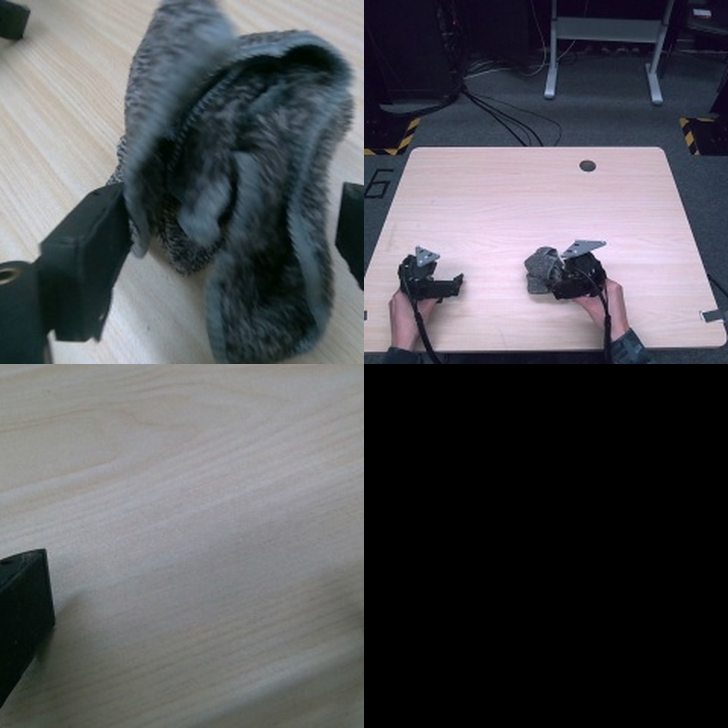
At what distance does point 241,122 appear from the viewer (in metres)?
0.105

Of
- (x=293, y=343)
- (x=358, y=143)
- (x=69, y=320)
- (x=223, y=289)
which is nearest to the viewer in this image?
(x=69, y=320)

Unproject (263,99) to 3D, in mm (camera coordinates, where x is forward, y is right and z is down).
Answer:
(106, 27, -27)

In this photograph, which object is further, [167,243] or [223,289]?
[167,243]

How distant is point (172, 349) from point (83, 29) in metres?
0.211

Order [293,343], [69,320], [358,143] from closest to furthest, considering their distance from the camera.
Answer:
[69,320] < [293,343] < [358,143]

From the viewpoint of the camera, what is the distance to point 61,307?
0.224 feet

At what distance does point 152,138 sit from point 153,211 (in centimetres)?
2.5

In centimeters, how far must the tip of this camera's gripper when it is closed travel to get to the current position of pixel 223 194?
0.7

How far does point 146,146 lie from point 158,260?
0.079 metres

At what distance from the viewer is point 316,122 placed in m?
0.101

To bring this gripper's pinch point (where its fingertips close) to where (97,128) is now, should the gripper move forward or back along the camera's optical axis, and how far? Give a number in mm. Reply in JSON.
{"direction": "forward", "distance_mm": 80}

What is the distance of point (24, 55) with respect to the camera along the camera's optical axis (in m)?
0.232

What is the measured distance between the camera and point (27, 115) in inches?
8.08

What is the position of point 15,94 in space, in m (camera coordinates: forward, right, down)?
(0.215, -0.104, -0.055)

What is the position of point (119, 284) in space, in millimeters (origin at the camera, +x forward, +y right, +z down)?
(148, -27, 45)

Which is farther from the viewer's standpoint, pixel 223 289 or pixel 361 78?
pixel 361 78

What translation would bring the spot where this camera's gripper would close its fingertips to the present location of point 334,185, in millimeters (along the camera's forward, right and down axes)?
(38, 55, -5)

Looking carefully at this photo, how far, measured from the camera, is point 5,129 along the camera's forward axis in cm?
20.3

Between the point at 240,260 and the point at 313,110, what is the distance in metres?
0.050

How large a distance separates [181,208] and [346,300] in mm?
83

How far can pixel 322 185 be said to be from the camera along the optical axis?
90 mm

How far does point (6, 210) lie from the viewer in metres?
0.177

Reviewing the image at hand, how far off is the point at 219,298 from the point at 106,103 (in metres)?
0.145

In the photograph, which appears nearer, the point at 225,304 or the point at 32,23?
the point at 225,304

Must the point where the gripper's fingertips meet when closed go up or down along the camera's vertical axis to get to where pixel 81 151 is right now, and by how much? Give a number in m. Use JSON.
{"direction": "up", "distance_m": 0.024}

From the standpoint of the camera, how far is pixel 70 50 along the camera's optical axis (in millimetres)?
227
